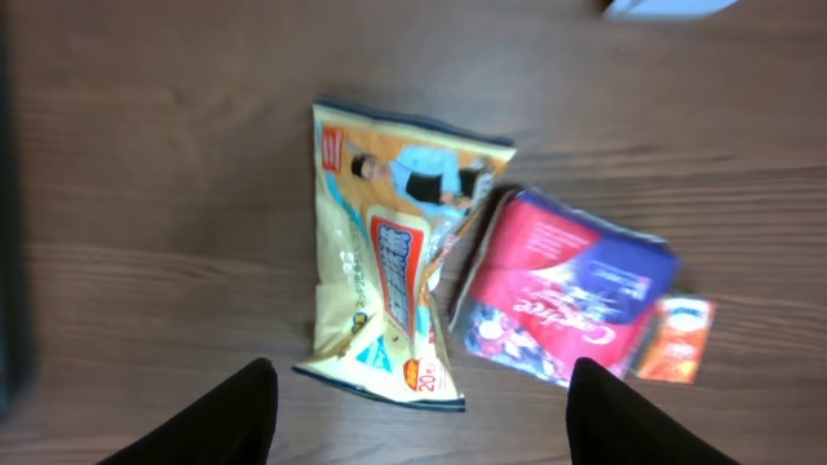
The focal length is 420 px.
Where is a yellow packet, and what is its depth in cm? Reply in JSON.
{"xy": [408, 172], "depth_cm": 29.7}
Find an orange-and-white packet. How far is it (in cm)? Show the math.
Position in the image: (669, 362)
Endpoints: (664, 380), (689, 296)
Span in the image = sqrt((689 - 664)^2 + (380 - 296)^2) = 88 px
Actual span ≈ 7.5 cm
Depth = focal length * actual span / span in the image = 420 * 7.5 / 88 = 35.8 cm
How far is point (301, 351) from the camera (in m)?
0.349
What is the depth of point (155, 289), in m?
0.330
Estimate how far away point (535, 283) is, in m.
0.292
